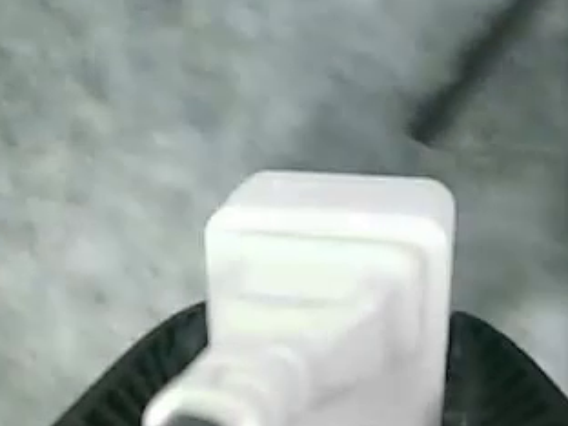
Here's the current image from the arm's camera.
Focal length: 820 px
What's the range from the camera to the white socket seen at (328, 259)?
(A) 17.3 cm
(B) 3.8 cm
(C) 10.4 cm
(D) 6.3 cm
C
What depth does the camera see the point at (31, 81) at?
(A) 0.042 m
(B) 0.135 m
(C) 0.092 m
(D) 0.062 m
B
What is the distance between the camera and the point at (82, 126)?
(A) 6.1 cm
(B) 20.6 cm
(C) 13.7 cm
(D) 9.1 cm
C
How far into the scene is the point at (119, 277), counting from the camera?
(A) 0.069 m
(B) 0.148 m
B
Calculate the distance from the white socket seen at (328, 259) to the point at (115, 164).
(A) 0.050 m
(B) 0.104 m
A
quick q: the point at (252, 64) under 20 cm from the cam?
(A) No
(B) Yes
B
